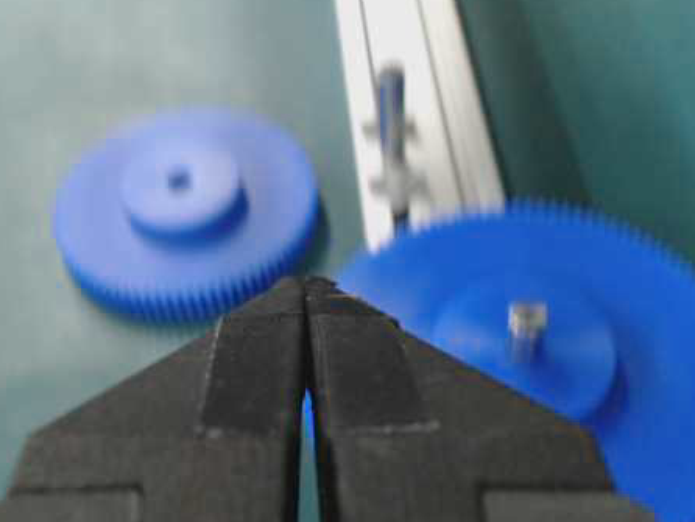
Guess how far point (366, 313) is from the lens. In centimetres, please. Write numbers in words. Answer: thirteen centimetres
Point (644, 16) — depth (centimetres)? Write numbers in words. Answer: fifty-four centimetres
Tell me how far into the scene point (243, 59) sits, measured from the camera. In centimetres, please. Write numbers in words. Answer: fifty-three centimetres
